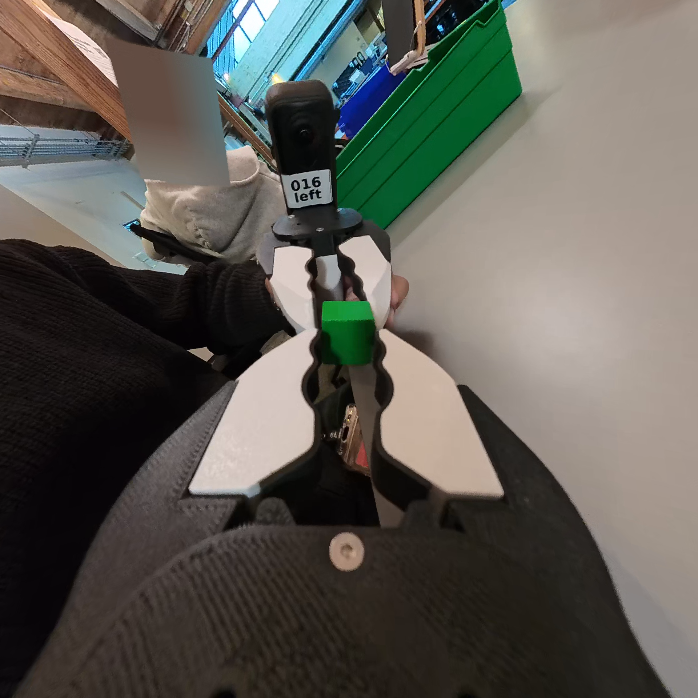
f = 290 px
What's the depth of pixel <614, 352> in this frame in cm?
Roughly 14.0 centimetres from the viewpoint.
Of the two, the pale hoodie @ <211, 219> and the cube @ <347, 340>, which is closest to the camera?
The cube is the nearer one.
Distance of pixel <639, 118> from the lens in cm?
Pixel <639, 118> sits about 21.5 centimetres away.
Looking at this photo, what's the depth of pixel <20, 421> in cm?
It's about 18.3 centimetres away.
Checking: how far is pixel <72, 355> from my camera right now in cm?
The depth is 23.8 centimetres.
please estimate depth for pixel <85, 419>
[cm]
Depth: 21.0 centimetres.
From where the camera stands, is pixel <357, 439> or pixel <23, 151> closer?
Pixel <357, 439> sits closer.
